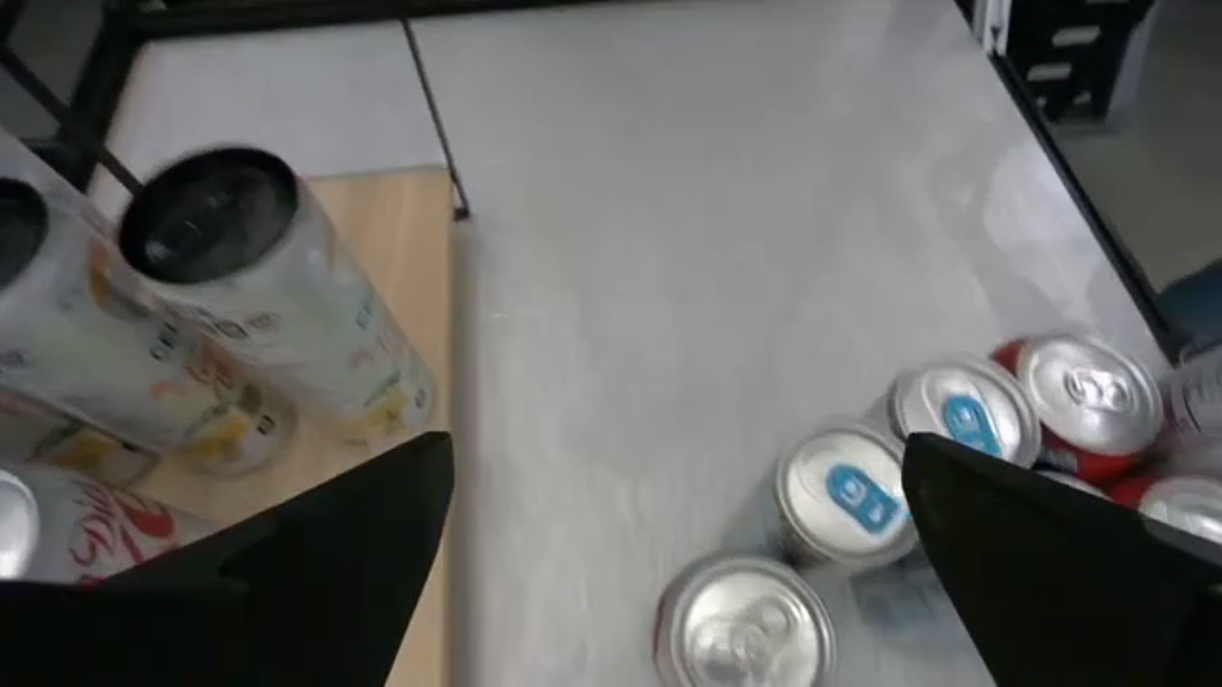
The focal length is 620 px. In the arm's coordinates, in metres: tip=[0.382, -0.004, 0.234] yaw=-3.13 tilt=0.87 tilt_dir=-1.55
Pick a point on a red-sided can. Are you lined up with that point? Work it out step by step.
Red-sided can: at (1089, 388)
Spot straight below the gripper: (643, 619)
Gap right in the image ≈ 0.179 m
Gap up in the image ≈ 0.072 m
Image right, in the arm's axes = (cos(yaw), sin(yaw)) = (cos(-3.13), sin(-3.13)) = (-1.000, -0.012)
Image up, in the arm's axes = (-sin(yaw), cos(yaw)) = (0.012, -1.000)
Move = gap right × image right + gap up × image up = 0.179 × (-1.000, -0.012) + 0.072 × (0.012, -1.000) = (-0.178, -0.074) m
Goal = tip + move = (0.382, -0.004) + (-0.178, -0.074) = (0.204, -0.078) m
Distance to move = √((-0.178)² + (-0.074)²) = 0.193 m
Lined up (within 0.02 m)? 0.193 ≥ 0.02, so no
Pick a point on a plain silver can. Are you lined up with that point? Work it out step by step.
Plain silver can: at (957, 397)
Spot straight below the gripper: (643, 619)
Gap right in the image ≈ 0.118 m
Gap up in the image ≈ 0.064 m
Image right, in the arm's axes = (cos(yaw), sin(yaw)) = (cos(-3.13), sin(-3.13)) = (-1.000, -0.012)
Image up, in the arm's axes = (-sin(yaw), cos(yaw)) = (0.012, -1.000)
Move = gap right × image right + gap up × image up = 0.118 × (-1.000, -0.012) + 0.064 × (0.012, -1.000) = (-0.117, -0.065) m
Goal = tip + move = (0.382, -0.004) + (-0.117, -0.065) = (0.265, -0.069) m
Distance to move = √((-0.117)² + (-0.065)²) = 0.134 m
Lined up (within 0.02 m)? 0.134 ≥ 0.02, so no
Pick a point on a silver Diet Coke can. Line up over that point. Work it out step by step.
Silver Diet Coke can: at (83, 527)
Spot straight below the gripper: (643, 619)
Gap right in the image ≈ -0.179 m
Gap up in the image ≈ 0.009 m
Image right, in the arm's axes = (cos(yaw), sin(yaw)) = (cos(-3.13), sin(-3.13)) = (-1.000, -0.012)
Image up, in the arm's axes = (-sin(yaw), cos(yaw)) = (0.012, -1.000)
Move = gap right × image right + gap up × image up = -0.179 × (-1.000, -0.012) + 0.009 × (0.012, -1.000) = (0.179, -0.007) m
Goal = tip + move = (0.382, -0.004) + (0.179, -0.007) = (0.561, -0.011) m
Distance to move = √(0.179² + (-0.007)²) = 0.179 m
Lined up before the move (within 0.02 m)? 0.179 ≥ 0.02, so no
